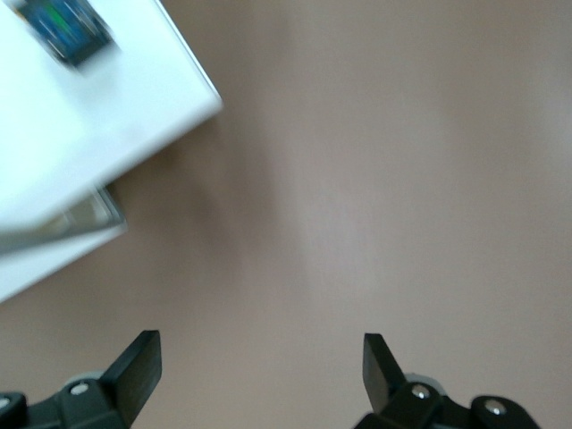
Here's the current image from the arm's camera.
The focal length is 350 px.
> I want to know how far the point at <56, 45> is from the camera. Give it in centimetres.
It's roughly 20.1cm from the lens.
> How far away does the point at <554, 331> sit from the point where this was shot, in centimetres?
Depth: 40.4cm.
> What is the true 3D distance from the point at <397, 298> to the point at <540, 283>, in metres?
Close to 0.168m.
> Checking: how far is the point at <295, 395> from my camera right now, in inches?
Around 16.1in.
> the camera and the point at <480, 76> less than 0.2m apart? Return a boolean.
false
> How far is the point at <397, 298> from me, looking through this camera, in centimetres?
It's roughly 40.0cm from the lens.
